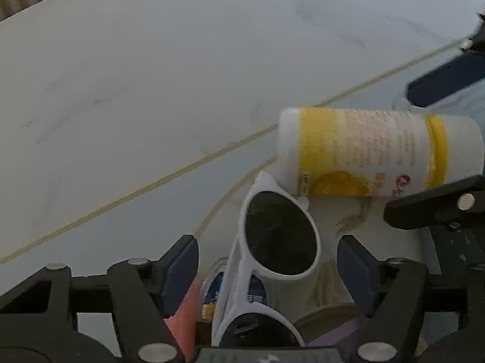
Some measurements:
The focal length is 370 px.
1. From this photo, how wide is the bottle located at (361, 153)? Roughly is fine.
Probably around 0.04 m.
